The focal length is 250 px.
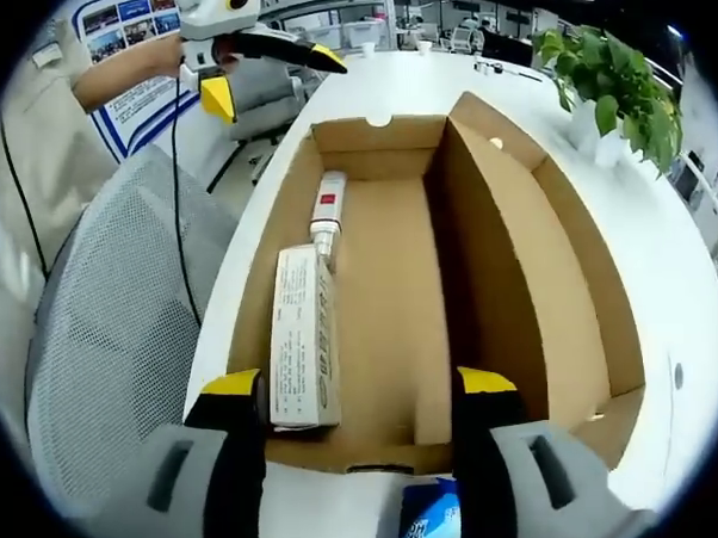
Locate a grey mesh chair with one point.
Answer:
[107, 338]

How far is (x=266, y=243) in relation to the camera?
158 millimetres

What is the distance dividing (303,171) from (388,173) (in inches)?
4.47

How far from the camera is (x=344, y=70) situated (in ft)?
0.68

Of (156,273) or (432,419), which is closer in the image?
(432,419)

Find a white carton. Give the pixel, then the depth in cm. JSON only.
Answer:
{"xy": [304, 350], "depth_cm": 13.4}

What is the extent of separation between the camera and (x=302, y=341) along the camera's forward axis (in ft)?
0.45

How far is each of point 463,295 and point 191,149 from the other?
1977 mm

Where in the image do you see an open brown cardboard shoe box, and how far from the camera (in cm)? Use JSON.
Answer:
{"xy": [488, 255], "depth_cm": 15.6}

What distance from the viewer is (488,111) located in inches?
8.36

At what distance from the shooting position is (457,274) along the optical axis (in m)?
0.21

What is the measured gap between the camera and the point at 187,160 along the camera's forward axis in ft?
4.50

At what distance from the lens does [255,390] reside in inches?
3.50

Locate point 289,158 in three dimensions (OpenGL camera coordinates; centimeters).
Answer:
(-11.4, 18.1, -37.1)

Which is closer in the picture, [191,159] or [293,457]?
[293,457]

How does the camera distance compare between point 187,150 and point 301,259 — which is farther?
point 187,150

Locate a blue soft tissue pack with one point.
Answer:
[433,517]

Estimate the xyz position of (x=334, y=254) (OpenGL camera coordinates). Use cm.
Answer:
(-2.3, 1.4, -23.6)

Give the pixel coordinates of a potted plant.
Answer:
(607,88)

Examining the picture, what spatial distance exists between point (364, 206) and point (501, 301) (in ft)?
0.61

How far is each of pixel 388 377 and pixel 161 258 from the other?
26.3 centimetres

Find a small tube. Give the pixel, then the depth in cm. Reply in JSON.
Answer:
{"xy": [326, 214], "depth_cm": 23.7}

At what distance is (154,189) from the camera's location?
0.20 metres
